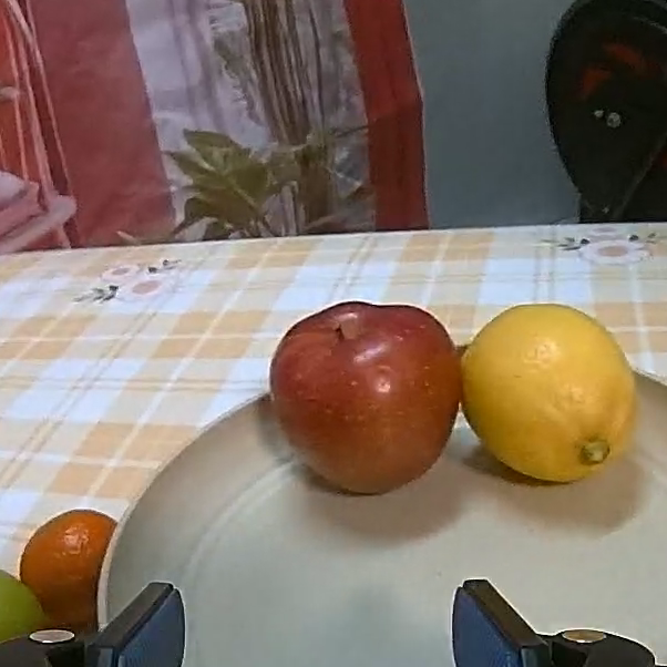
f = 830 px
(1) If this photo were rotated a quarter turn counterclockwise, would the red apple at (363, 382) end up above or below the lemon at (549, 382)?
Solution: below
(2) In the picture, if the red apple at (363, 382) slid a little to the left, would the sideways gap between the red apple at (363, 382) and the lemon at (549, 382) widen?
Solution: yes
